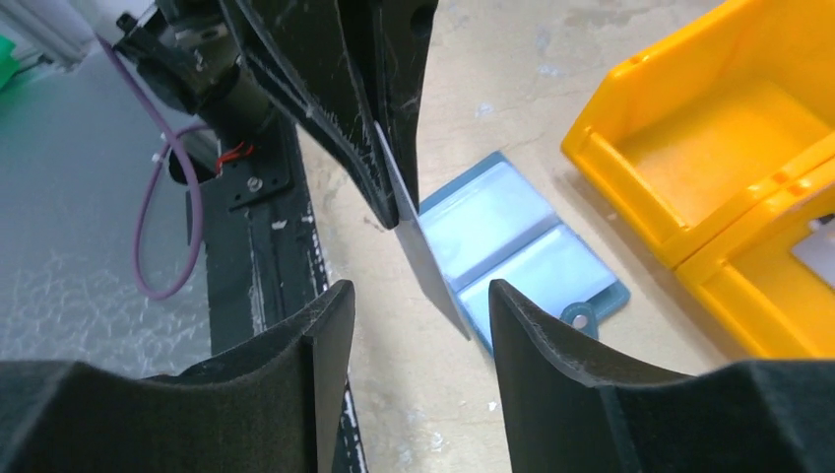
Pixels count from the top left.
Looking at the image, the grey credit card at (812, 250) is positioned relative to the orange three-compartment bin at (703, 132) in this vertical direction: down.
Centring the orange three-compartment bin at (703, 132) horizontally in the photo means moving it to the left.
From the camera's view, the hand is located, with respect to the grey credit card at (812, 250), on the left.
